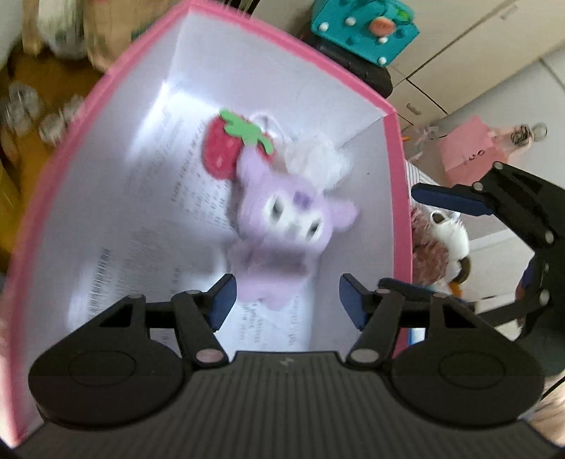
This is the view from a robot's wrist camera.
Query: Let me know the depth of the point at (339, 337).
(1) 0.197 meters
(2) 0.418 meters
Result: (1)
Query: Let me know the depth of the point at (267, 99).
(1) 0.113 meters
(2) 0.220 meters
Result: (2)
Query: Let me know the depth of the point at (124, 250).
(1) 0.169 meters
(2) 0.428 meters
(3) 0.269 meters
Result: (1)
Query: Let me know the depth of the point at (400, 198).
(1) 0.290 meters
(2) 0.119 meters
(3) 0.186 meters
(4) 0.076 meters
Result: (3)
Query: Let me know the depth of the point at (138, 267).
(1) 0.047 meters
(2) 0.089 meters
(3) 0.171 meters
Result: (3)
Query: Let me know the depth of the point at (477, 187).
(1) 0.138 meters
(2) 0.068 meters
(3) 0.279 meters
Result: (1)
